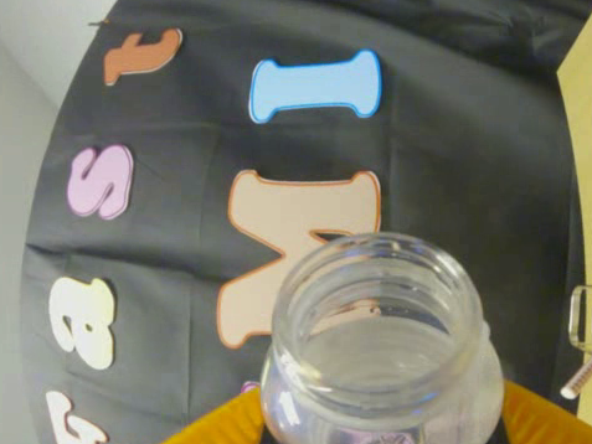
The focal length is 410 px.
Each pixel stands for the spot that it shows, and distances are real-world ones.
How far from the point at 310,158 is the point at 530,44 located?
0.556 m

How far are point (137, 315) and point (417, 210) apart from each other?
62.2cm

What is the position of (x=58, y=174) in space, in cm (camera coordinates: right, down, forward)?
(-70.0, -15.0, 103.0)

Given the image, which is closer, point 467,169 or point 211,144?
point 467,169

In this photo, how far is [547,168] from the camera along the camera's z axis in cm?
62.7

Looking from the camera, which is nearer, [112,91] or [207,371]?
[207,371]

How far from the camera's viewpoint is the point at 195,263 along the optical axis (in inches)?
31.07

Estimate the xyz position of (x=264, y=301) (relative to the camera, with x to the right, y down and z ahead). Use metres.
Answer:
(-0.060, 0.164, 0.723)

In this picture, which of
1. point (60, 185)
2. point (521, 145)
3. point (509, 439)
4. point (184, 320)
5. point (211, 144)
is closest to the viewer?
point (509, 439)

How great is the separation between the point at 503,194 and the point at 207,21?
0.971 meters

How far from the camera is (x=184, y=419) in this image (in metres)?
0.719

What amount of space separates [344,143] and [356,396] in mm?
726

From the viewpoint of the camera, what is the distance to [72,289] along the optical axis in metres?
0.884

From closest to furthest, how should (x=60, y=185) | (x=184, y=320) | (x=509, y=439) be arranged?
1. (x=509, y=439)
2. (x=184, y=320)
3. (x=60, y=185)

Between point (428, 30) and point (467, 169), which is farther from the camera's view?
point (428, 30)

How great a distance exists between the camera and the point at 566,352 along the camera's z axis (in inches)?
21.39

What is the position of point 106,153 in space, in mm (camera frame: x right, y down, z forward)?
(-505, -197, 971)

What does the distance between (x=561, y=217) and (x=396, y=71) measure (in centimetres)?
47.6

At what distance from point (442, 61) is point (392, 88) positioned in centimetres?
12.4

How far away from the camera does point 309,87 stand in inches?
32.82

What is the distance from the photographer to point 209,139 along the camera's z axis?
0.874 m

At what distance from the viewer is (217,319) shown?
74.3 cm

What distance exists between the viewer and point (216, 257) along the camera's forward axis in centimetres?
77.8
